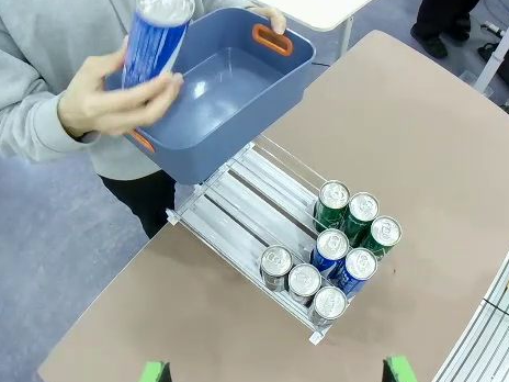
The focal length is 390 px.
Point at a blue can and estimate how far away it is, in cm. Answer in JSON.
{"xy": [355, 270], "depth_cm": 59.8}
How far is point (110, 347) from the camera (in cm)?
69.0
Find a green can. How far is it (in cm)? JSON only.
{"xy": [334, 197], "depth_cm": 64.0}
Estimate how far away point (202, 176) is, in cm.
51.6
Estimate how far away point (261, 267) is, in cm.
62.2
